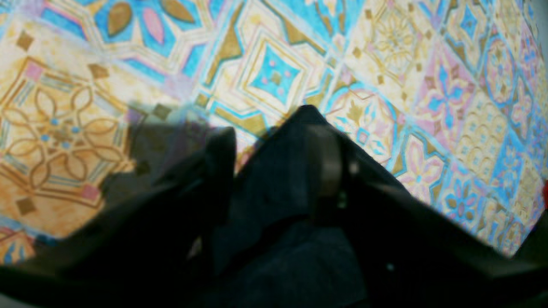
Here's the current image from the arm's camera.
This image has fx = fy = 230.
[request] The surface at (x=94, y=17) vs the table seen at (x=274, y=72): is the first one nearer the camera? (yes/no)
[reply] Yes
